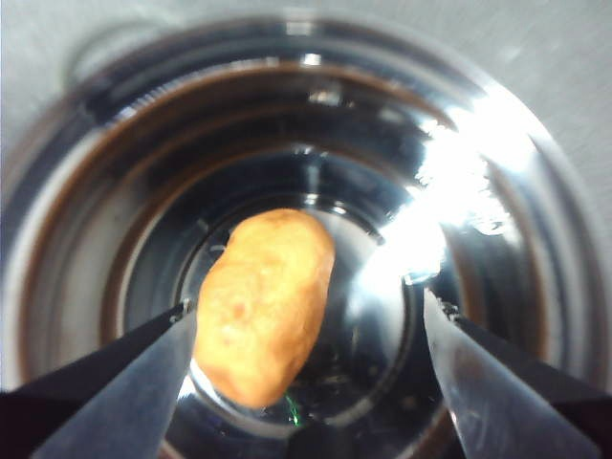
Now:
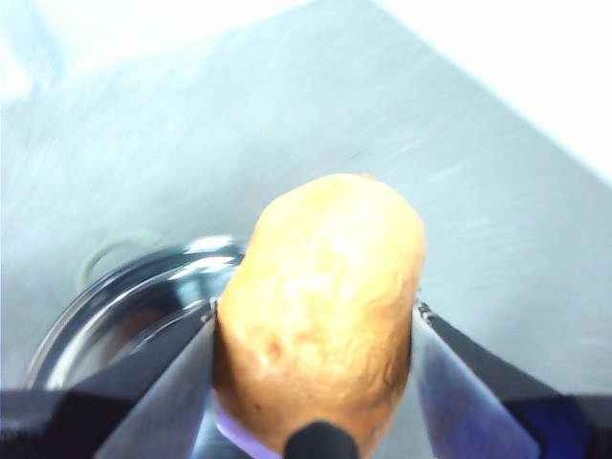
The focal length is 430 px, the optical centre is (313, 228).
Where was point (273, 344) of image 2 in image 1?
moved
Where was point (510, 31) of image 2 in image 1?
out of view
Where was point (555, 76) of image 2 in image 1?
out of view
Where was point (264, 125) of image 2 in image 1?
out of view
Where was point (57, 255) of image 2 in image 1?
[45, 69]
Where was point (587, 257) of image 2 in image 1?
out of view
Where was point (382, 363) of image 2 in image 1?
moved
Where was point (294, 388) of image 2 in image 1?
moved
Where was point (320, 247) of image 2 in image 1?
moved
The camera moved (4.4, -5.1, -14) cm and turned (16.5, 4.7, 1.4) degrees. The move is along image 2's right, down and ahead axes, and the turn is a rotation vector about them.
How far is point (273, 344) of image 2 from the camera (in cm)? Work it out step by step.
In image 1: it moved, so can't triangulate
Estimated depth ≈ 10.5 cm
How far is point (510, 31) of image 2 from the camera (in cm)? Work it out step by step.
In image 1: out of view, so can't triangulate
Estimated depth ≈ 63.9 cm
